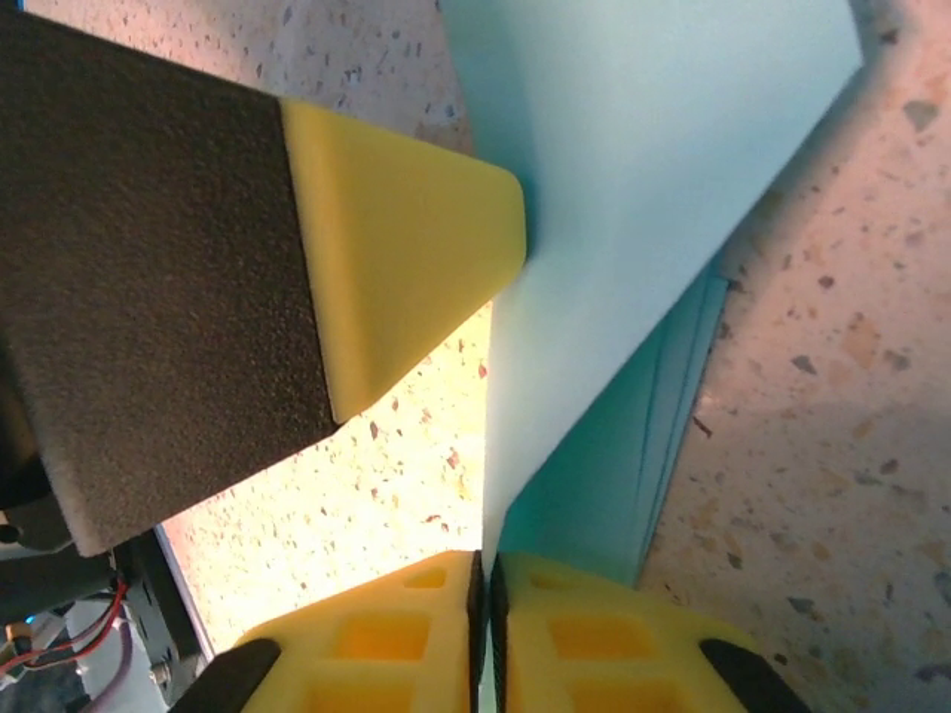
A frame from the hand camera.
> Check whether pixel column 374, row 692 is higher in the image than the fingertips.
No.
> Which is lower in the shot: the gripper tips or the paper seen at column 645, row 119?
The gripper tips are lower in the shot.
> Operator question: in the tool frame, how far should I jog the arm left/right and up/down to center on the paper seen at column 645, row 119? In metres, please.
You'd move 0.019 metres right and 0.067 metres up.
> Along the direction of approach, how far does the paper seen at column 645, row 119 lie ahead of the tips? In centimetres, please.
0.9 centimetres forward.
